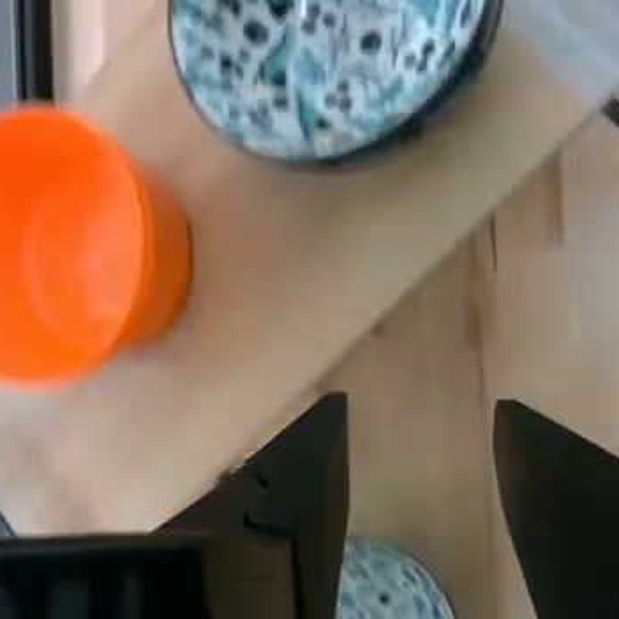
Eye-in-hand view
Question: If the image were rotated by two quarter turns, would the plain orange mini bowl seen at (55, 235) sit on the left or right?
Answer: right

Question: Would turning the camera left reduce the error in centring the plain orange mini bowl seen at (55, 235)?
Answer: yes

